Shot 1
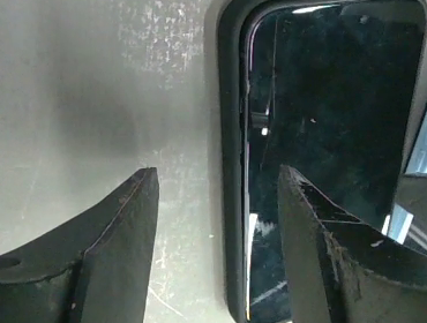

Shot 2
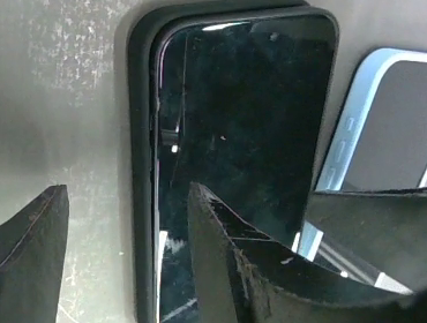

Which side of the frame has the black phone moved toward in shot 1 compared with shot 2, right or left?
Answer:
right
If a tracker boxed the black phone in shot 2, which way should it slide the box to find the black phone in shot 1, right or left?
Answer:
right
